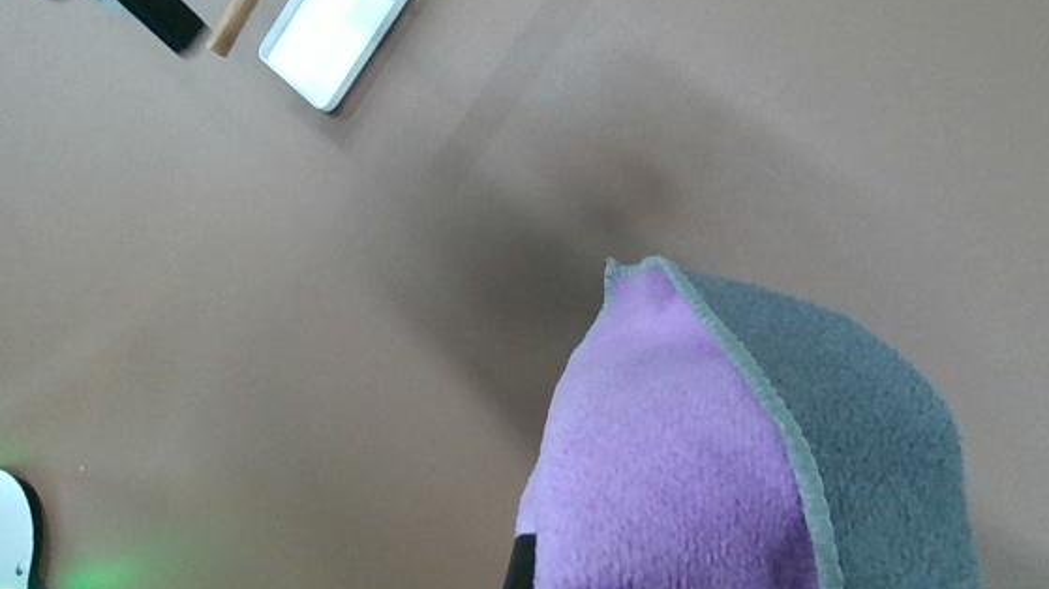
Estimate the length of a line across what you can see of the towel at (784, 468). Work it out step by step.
Actual span ≈ 9.4 cm
Endpoints: (542, 437), (960, 492)
Apparent span = √((960 − 542)² + (492 − 437)²) = 422 px
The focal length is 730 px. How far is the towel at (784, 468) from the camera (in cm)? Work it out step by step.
Distance from the camera = focal length × actual span / apparent span = 730 × 9.4 / 422 = 16.3 cm
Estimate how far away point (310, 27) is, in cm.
61.6
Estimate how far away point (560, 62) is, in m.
0.523
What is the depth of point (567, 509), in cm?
14.6
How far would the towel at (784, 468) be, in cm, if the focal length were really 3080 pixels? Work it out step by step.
Distance from the camera = focal length × actual span / apparent span = 3080 × 9.4 / 422 = 68.6 cm
